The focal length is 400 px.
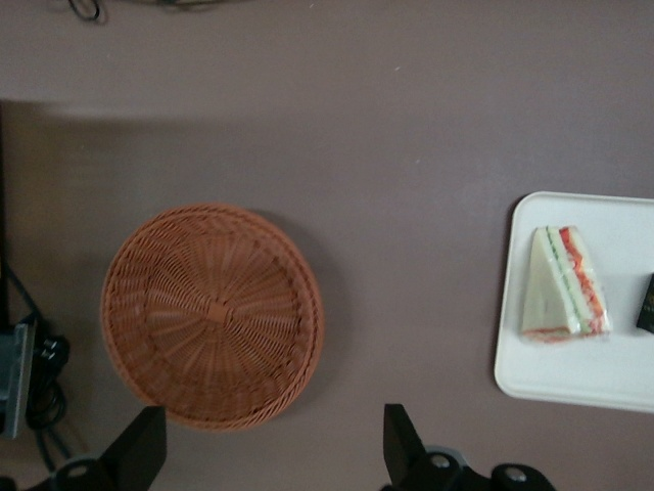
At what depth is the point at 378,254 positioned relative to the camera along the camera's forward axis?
1.720 ft

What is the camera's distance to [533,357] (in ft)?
1.684

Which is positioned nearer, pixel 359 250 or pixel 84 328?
pixel 359 250

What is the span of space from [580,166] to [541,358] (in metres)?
0.249

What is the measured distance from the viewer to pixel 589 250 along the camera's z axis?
49.7 centimetres

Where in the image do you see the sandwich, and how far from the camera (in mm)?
(564, 285), 437 mm

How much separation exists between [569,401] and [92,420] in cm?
67.2

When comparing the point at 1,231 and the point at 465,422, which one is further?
the point at 1,231

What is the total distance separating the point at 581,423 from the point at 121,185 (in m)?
0.699

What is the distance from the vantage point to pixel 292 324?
1.734ft

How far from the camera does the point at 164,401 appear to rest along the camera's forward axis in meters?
0.529

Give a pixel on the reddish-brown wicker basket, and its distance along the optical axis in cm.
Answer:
(208, 312), 54.0 cm

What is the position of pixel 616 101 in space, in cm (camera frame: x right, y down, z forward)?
(35.0, -18.1, 48.0)

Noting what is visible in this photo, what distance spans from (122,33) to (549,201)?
60.8cm

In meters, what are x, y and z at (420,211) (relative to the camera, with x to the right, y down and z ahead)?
(0.118, -0.051, 0.515)

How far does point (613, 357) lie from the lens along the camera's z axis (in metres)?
0.504

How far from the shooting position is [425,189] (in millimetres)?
512

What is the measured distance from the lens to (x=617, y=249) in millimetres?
494

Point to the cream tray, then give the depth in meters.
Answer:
(599, 374), 0.507 meters
